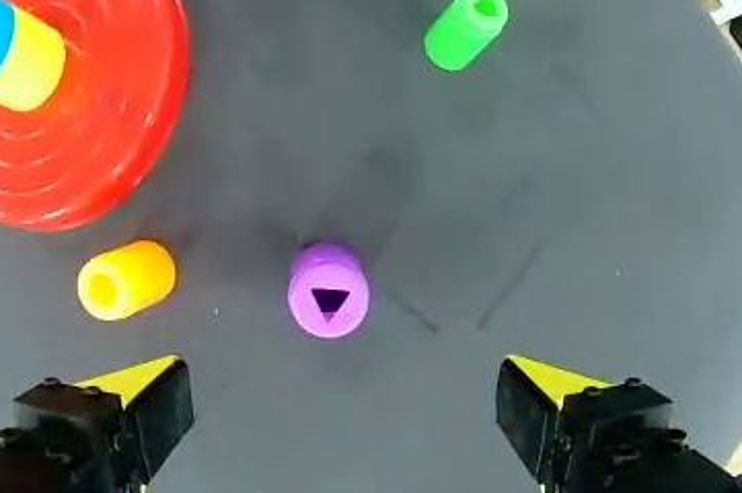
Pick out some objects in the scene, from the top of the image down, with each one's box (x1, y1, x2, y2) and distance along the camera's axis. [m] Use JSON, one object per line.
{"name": "yellow cylinder", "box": [78, 240, 177, 320], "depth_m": 0.155}
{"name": "purple cylinder", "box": [288, 242, 370, 339], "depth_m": 0.169}

